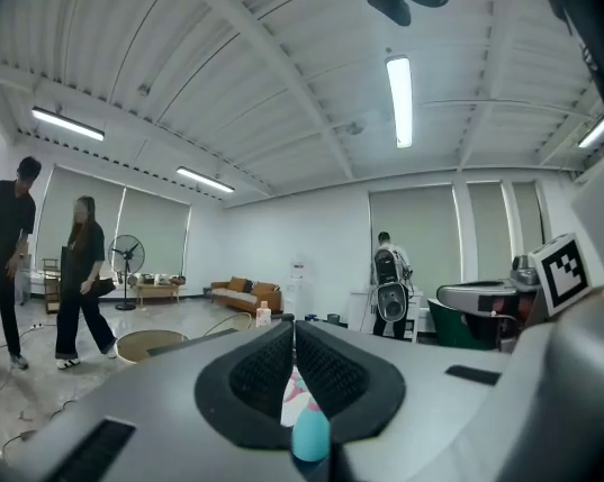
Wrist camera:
which of the spot at pixel (286, 243) and the spot at pixel (216, 215) does the camera see from farther away
Answer: The spot at pixel (216, 215).
Judging from the image, how far is the spot at pixel (286, 243) from the spot at pixel (422, 239)?
Answer: 8.6 ft.
Can you tell how far the spot at pixel (340, 190) is from the camera?
Answer: 10.7 ft.
